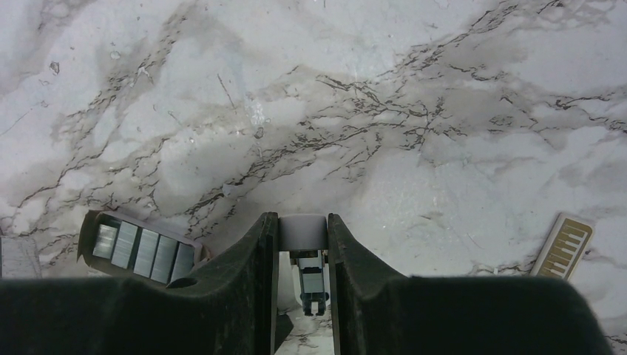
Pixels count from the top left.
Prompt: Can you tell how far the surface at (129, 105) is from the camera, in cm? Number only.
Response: 20.6

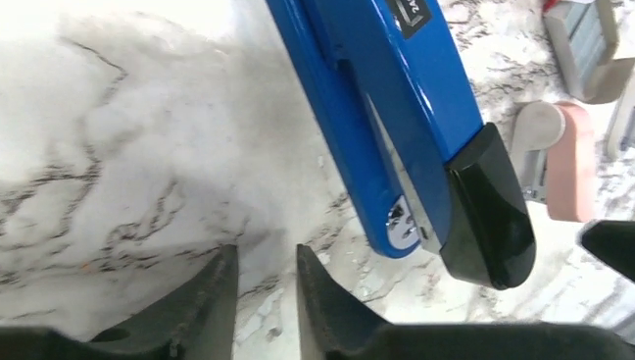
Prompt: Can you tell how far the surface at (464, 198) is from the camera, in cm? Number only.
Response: 13.8

